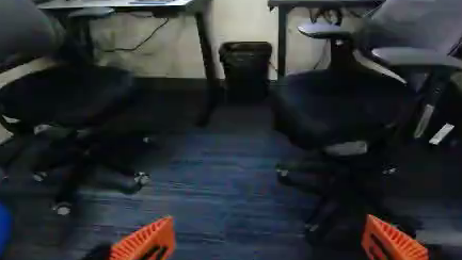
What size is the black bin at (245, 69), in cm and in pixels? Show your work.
True size ≈ 43.0 cm
Opposite edges: (245, 42), (245, 102)
Size in pixels = 102 − 42 = 60 px
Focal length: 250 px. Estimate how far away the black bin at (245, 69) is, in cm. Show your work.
Depth = focal length × true size / size in pixels = 250 × 43.0 / 60 = 179.2 cm
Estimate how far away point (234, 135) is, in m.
1.676
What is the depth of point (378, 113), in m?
0.822
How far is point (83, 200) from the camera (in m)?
1.280
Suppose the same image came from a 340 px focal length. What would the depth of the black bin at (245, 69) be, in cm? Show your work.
Depth = focal length × true size / size in pixels = 340 × 43.0 / 60 = 243.7 cm
